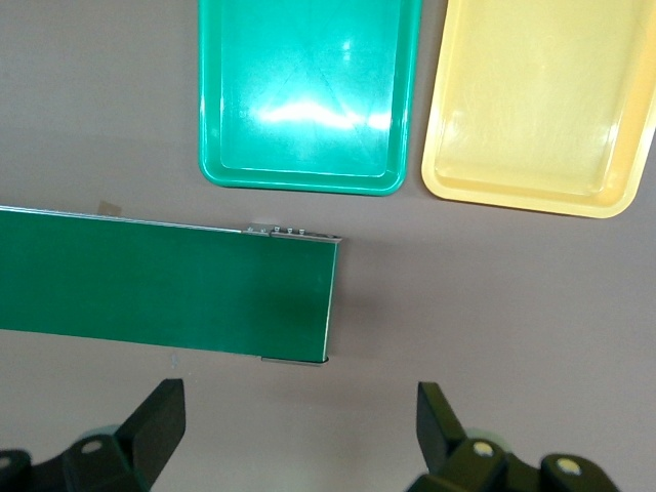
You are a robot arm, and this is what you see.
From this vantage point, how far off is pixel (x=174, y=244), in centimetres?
About 45.5cm from the camera.
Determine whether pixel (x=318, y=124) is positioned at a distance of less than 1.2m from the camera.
yes
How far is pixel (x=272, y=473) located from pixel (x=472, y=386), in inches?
Estimated: 12.9in.
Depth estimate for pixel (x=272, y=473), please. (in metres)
Close to 0.600m.
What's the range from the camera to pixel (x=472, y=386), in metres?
I'd estimate 0.564m.
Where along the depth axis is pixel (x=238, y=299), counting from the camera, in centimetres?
Estimated at 46.9cm.
